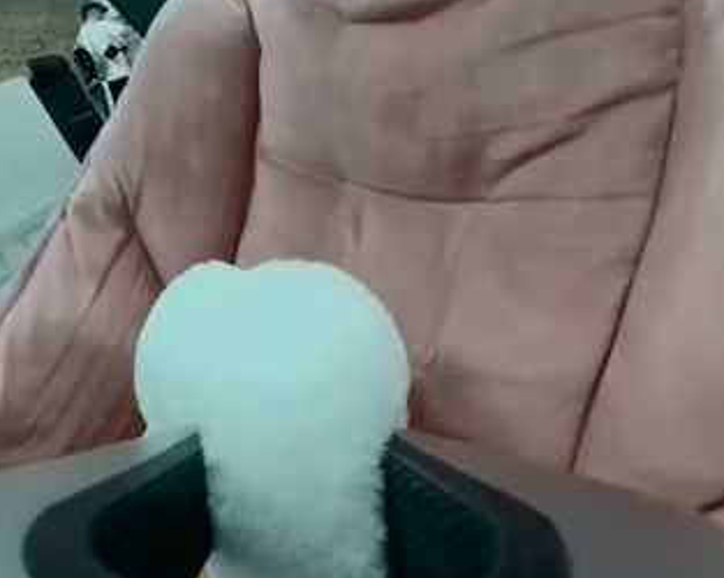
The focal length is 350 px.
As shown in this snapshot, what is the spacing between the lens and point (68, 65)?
1.42m

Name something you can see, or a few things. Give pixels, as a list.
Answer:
- white plush [274, 396]

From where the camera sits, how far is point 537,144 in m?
0.20

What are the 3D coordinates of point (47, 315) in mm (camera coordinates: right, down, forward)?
(-292, 32, 250)

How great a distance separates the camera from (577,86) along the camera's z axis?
0.578ft

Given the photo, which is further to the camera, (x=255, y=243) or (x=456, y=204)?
(x=255, y=243)

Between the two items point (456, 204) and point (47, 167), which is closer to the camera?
point (456, 204)

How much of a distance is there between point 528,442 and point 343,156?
0.814 ft

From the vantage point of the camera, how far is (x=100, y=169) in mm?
278

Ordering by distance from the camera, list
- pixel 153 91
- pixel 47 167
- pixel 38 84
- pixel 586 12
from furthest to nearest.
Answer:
pixel 38 84 > pixel 47 167 > pixel 153 91 > pixel 586 12

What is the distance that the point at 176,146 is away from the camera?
291mm

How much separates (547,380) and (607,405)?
0.04 meters

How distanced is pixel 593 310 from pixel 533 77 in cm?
14.3

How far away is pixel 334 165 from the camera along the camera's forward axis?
288mm

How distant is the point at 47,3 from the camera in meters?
2.10

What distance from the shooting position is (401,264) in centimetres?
27.9

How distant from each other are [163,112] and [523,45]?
31.4cm

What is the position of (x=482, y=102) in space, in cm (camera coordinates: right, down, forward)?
(8.1, -11.8, 20.8)
